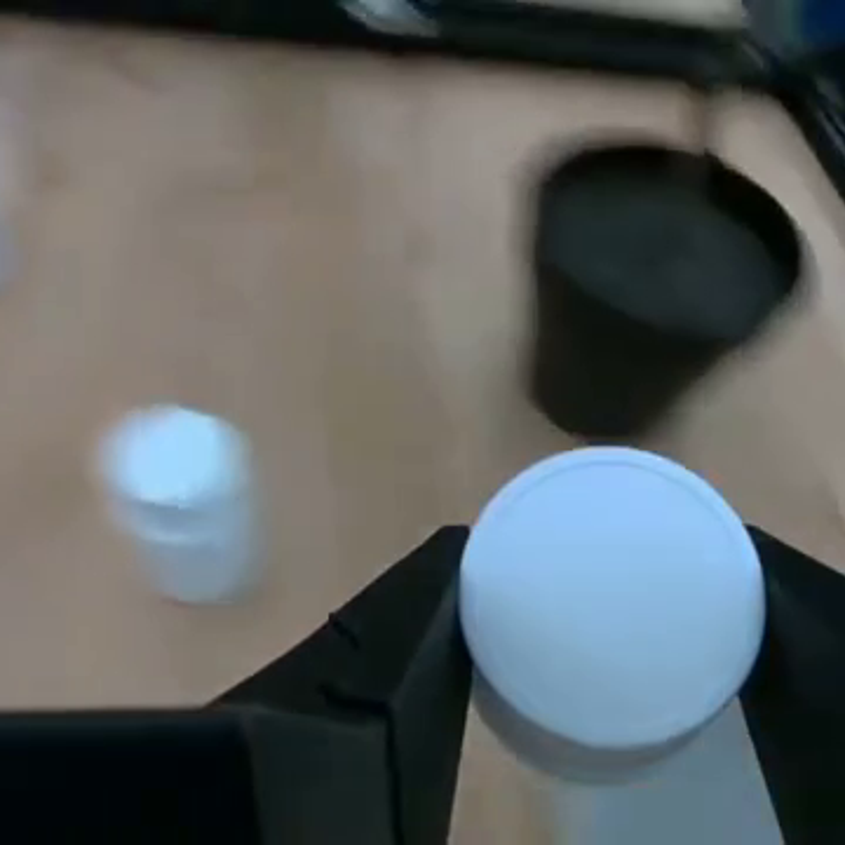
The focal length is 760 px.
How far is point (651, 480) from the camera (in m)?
0.09
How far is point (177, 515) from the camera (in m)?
0.23
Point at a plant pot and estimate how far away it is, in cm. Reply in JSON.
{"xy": [665, 278], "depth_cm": 29.4}
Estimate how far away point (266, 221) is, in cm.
38.7
